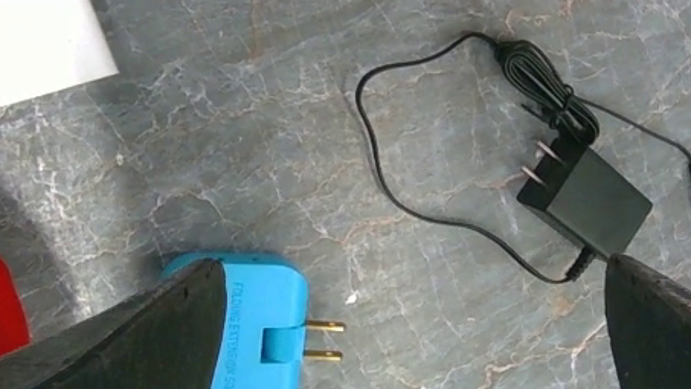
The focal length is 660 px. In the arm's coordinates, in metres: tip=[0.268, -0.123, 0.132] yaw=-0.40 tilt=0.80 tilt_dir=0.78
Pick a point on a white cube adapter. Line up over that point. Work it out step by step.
White cube adapter: at (8, 0)
Going straight down, the gripper lands at: (301, 193)
Error right in the picture ≈ -0.091 m
Error up in the picture ≈ 0.068 m
Picture right, in the arm's axes = (cos(yaw), sin(yaw)) = (cos(-0.40), sin(-0.40)) = (0.921, -0.389)
Picture up, in the arm's axes = (-sin(yaw), cos(yaw)) = (0.389, 0.921)
Move = error right × picture right + error up × picture up = -0.091 × (0.921, -0.389) + 0.068 × (0.389, 0.921) = (-0.057, 0.098) m
Target = tip + move = (0.268, -0.123) + (-0.057, 0.098) = (0.211, -0.025) m
Distance to move = √((-0.057)² + 0.098²) = 0.113 m
Lined up already (within 0.02 m)? 0.113 ≥ 0.02, so no
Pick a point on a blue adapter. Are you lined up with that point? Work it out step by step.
Blue adapter: at (264, 351)
Going straight down, the gripper lands at: (301, 193)
Error right in the picture ≈ -0.019 m
Error up in the picture ≈ -0.059 m
Picture right, in the arm's axes = (cos(yaw), sin(yaw)) = (cos(-0.40), sin(-0.40)) = (0.921, -0.389)
Picture up, in the arm's axes = (-sin(yaw), cos(yaw)) = (0.389, 0.921)
Move = error right × picture right + error up × picture up = -0.019 × (0.921, -0.389) + (-0.059) × (0.389, 0.921) = (-0.040, -0.047) m
Target = tip + move = (0.268, -0.123) + (-0.040, -0.047) = (0.228, -0.170) m
Distance to move = √((-0.040)² + (-0.047)²) = 0.062 m
Lined up (within 0.02 m)? 0.062 ≥ 0.02, so no
